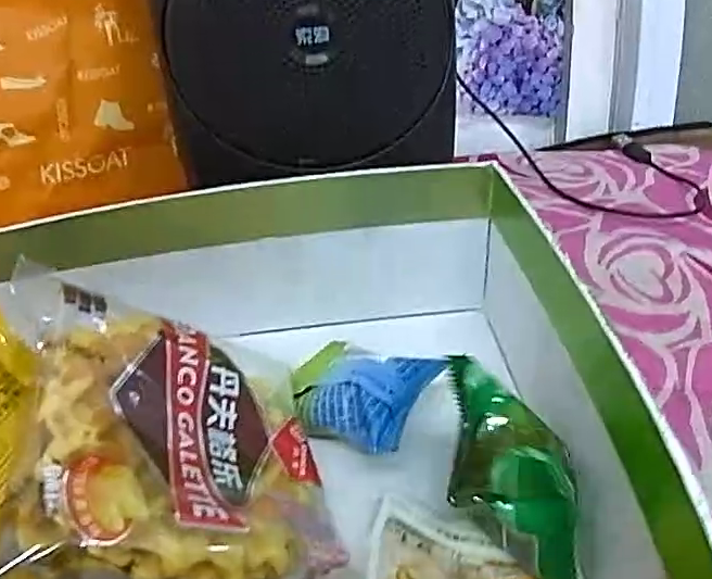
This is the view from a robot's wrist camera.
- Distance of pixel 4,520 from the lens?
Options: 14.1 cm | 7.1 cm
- 14.1 cm
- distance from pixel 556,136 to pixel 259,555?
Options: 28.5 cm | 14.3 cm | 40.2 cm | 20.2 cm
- 40.2 cm
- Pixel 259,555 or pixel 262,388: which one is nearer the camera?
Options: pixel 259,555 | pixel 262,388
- pixel 259,555
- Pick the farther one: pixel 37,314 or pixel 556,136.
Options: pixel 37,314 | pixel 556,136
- pixel 556,136
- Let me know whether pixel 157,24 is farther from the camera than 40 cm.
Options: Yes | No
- No
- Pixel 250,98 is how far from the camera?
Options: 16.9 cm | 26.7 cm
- 26.7 cm
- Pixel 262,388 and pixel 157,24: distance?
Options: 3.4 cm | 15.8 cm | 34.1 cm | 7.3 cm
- 15.8 cm
